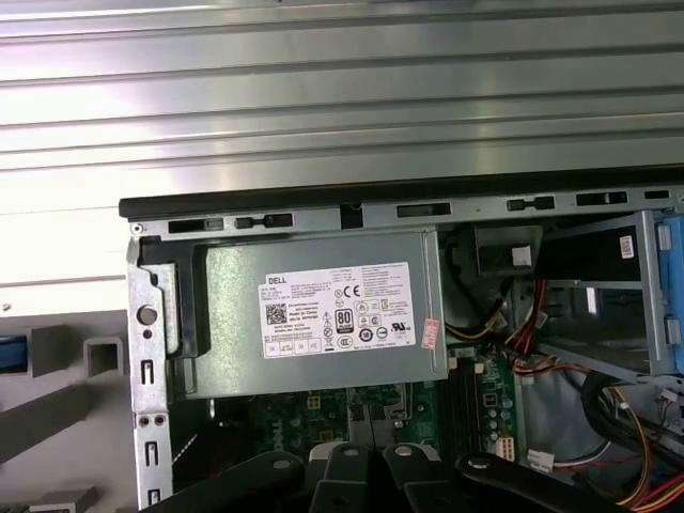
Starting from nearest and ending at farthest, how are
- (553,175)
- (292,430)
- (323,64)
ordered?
(553,175) → (292,430) → (323,64)

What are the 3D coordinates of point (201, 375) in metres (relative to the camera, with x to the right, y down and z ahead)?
(-0.071, 0.057, 0.212)

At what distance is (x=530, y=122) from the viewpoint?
0.388 m

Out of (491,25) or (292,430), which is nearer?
(292,430)

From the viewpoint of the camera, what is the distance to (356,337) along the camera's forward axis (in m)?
0.216

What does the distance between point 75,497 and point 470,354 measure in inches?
13.58

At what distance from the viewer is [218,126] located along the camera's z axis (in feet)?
1.242

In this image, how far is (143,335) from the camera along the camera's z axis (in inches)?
7.81

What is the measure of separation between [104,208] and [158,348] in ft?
0.761

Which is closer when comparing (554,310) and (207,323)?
(207,323)

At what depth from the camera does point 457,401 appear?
13.88 inches

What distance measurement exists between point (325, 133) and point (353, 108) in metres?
0.034

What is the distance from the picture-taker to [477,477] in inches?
3.81

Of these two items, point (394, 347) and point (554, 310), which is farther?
point (554, 310)

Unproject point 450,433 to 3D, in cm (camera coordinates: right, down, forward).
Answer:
(9.1, 14.3, 35.2)

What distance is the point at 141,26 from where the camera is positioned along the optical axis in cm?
38.0

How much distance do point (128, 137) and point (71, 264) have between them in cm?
12.4

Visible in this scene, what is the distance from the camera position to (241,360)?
0.701ft

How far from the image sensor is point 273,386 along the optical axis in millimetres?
214

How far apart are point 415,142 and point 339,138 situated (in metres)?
0.069

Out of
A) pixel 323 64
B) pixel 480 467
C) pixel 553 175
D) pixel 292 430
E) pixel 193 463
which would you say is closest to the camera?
pixel 480 467

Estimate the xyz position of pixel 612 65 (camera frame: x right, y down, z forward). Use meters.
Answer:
(0.255, -0.185, 0.393)
